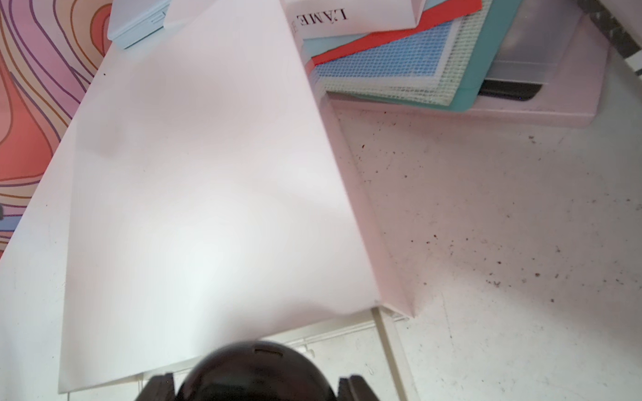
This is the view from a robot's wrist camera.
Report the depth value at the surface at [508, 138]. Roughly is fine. 244 mm
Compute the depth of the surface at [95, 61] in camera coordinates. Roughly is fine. 512 mm
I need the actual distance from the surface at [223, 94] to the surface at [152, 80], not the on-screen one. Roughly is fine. 61 mm
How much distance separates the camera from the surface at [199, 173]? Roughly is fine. 137 mm
